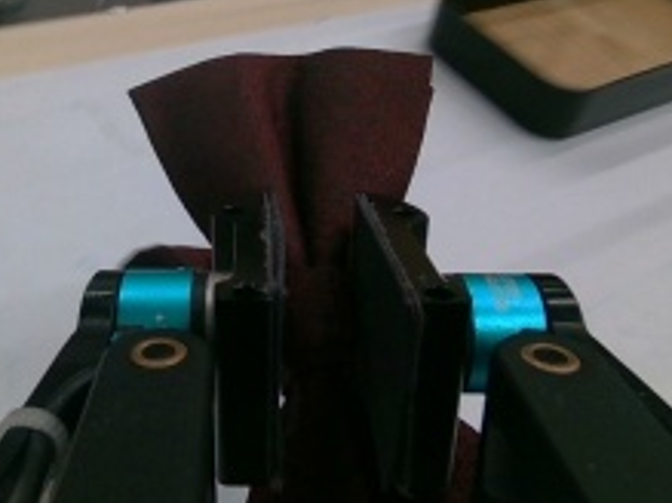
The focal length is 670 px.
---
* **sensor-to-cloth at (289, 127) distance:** 10.7 centimeters
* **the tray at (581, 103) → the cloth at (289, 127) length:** 24.2 centimeters
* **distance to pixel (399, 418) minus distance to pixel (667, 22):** -34.1 centimeters
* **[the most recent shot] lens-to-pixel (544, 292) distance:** 8.3 centimeters
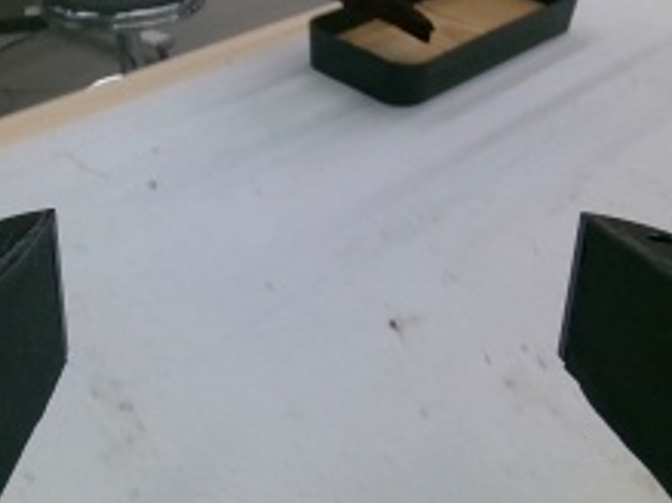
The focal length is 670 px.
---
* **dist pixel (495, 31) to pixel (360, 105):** 10.5 centimeters
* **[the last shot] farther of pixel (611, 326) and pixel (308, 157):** pixel (308, 157)
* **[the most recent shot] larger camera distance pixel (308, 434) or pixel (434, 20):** pixel (434, 20)
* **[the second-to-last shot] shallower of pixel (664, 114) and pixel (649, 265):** pixel (649, 265)
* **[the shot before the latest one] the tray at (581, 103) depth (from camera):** 31.4 centimeters
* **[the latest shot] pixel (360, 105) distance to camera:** 42.3 centimeters
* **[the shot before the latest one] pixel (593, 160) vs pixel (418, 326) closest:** pixel (418, 326)
